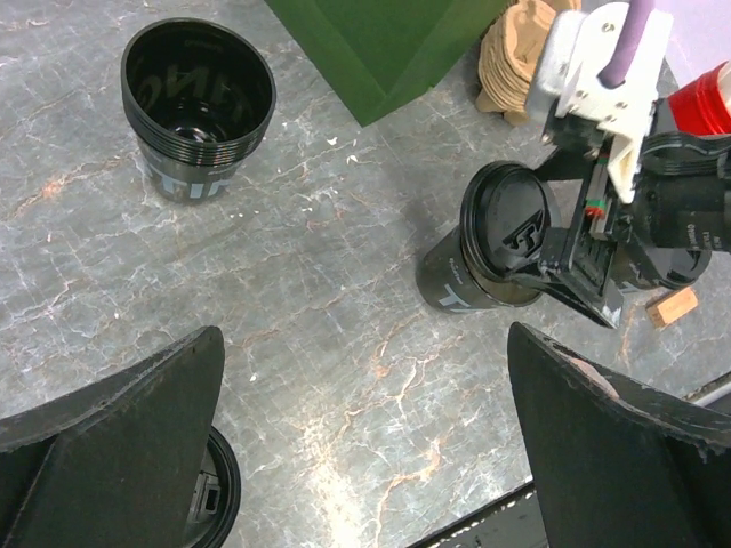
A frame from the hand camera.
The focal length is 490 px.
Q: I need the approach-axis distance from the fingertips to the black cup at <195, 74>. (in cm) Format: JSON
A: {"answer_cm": 24.3}
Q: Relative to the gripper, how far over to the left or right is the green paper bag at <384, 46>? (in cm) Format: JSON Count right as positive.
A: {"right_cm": 1.6}
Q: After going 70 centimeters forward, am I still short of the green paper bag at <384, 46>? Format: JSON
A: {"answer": false}
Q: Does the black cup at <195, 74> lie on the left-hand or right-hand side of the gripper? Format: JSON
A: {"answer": "left"}
